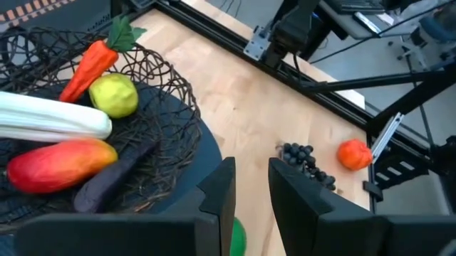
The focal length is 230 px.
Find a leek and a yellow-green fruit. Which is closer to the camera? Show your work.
Leek: at (53, 121), depth ≈ 29.8 cm
Yellow-green fruit: at (114, 96), depth ≈ 36.0 cm
Compare the depths: 29.8 < 36.0
Closer to the camera: leek
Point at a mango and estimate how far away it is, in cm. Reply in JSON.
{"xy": [61, 163], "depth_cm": 28.6}
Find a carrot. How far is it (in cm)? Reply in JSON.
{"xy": [90, 64], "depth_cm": 35.8}
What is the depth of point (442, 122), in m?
2.90
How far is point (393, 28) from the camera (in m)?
1.16
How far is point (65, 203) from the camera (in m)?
0.31
